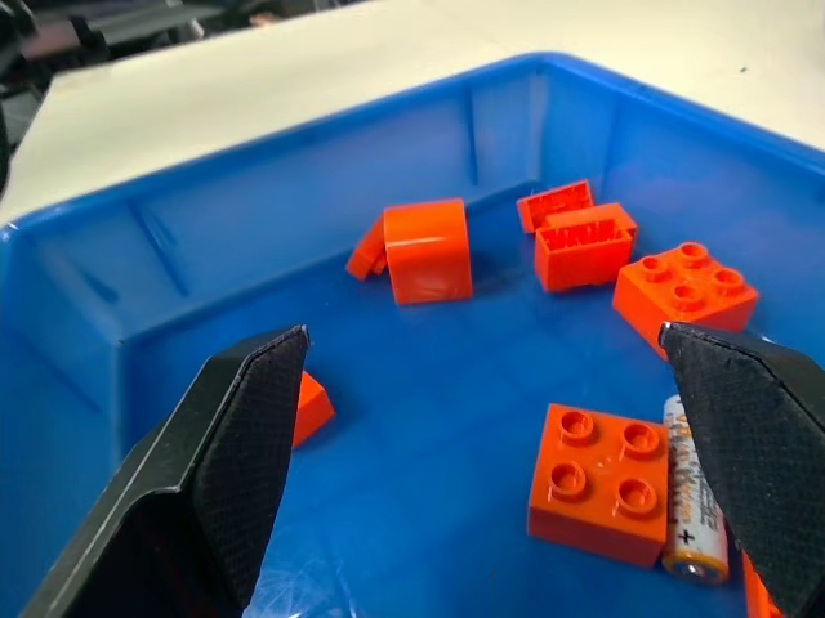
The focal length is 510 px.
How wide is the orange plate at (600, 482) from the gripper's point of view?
Around 0.032 meters

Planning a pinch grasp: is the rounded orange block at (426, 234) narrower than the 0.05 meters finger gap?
Yes

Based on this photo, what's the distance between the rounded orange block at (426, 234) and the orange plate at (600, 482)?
Around 0.107 meters

